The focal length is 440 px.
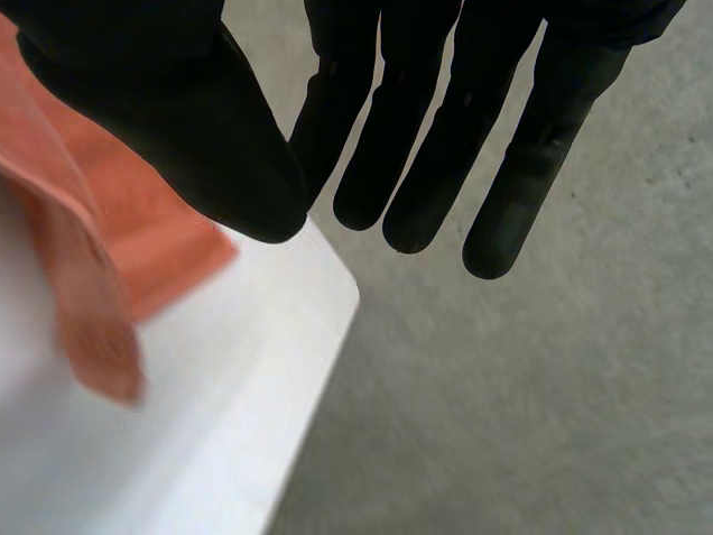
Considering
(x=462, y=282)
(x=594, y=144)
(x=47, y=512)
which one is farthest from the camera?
(x=462, y=282)

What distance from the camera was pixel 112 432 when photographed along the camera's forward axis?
1.026 feet

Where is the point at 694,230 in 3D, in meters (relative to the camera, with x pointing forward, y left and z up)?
(0.676, -0.520, 0.057)

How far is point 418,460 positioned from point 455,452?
8.5 cm

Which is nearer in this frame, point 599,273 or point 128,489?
point 128,489

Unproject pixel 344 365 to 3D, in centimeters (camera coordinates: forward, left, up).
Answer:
(90.5, 2.4, -19.9)

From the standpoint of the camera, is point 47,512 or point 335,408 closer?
point 47,512

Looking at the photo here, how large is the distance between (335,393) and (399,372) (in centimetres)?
15.1

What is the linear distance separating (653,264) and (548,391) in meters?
0.295

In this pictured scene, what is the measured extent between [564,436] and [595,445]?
0.062m

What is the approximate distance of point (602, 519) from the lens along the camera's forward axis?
0.929 m

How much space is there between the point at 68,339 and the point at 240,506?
0.194 metres

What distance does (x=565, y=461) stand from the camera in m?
0.890

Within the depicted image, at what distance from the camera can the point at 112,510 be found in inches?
11.35

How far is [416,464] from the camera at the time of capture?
97.4 cm

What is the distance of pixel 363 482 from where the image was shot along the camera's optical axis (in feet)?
3.369

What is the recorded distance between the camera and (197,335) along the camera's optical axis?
0.424 m

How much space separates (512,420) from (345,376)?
0.343 m

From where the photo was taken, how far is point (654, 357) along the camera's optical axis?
76.8cm

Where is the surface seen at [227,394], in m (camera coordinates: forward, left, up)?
(0.418, 0.123, -0.120)

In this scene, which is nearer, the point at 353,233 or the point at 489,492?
the point at 353,233

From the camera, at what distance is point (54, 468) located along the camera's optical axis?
273 mm

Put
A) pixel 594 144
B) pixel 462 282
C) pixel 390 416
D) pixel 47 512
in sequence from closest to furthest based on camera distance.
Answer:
pixel 47 512, pixel 594 144, pixel 462 282, pixel 390 416
